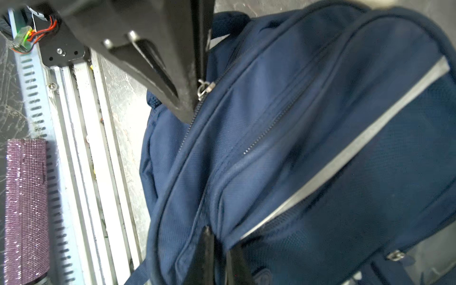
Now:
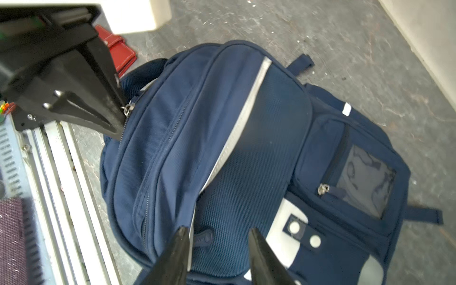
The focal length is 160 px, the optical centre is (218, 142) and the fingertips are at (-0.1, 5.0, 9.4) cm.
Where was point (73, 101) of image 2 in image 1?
[142, 49]
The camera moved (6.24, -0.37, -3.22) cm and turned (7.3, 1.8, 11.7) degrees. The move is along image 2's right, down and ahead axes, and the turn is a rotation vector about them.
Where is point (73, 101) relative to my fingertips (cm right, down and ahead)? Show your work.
In image 1: (142, 49)
Lens distortion: small
Corrected for the turn = (142, 49) rotated by (-7.3, -1.8, -11.7) degrees = (126, 90)
Parallax in x = 126 - 73 = 53 px
Pixels from centre = 126 - 218 = -92 px
Depth = (focal length * move right - pixels from centre * move ahead) / parallax = (160 * 6.24 - (-92) * (-3.22)) / 53 = (998.4 - 296.24) / 53 = 702.16 / 53 = 13.2 cm
Right of the camera: about -12.0 cm
Down from the camera: about -3.2 cm
Offset = (right, down, depth) - fingertips = (-12.0, -3.2, 13.2) - (-0.1, 5.0, 9.4) = (-11.9, -8.2, 3.8) cm
Is that point where the fingertips would close? no
